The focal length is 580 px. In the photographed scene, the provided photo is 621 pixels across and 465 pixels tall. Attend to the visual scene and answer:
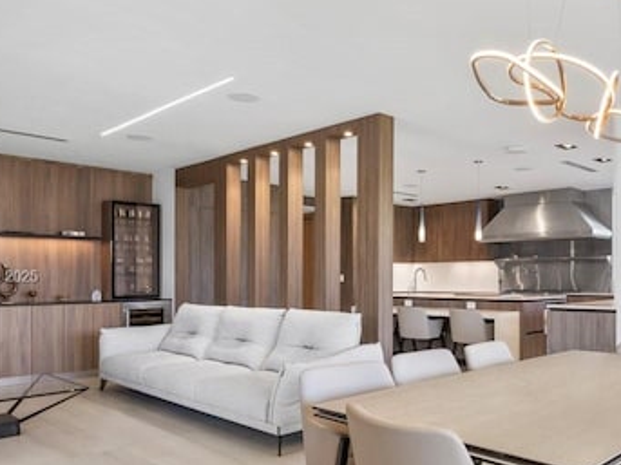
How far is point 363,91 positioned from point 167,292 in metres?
4.61

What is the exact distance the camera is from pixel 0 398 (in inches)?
203

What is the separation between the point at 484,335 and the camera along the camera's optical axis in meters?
6.80

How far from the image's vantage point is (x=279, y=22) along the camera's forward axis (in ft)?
11.6

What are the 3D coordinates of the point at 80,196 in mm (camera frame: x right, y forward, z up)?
(-2893, 8068, 432)

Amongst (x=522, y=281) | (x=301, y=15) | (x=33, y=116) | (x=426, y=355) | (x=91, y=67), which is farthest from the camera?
(x=522, y=281)

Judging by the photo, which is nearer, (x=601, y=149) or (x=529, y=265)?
(x=601, y=149)

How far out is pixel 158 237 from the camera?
27.5 ft

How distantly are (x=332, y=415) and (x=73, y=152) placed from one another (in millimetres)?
6201

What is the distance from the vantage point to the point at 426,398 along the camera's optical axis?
2126mm

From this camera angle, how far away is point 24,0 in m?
3.46

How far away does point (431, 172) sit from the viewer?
793 cm

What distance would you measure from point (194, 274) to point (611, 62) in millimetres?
5913

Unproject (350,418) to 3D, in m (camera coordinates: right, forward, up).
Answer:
(0.11, 1.58, -0.52)

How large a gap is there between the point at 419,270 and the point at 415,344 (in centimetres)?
329

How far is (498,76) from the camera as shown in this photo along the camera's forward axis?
4.22m

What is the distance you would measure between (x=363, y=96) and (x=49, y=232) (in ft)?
15.9

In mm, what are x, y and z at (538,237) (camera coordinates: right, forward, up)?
(3601, 8799, -83)

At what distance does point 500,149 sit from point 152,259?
4789mm

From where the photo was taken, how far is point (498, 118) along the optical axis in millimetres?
5249

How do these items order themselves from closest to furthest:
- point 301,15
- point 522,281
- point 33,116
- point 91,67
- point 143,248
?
point 301,15 → point 91,67 → point 33,116 → point 143,248 → point 522,281

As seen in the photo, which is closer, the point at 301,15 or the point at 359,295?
the point at 301,15

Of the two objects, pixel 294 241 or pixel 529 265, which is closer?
pixel 294 241
